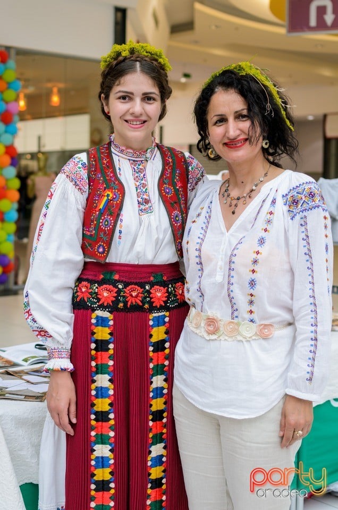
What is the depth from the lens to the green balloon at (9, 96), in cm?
674.2
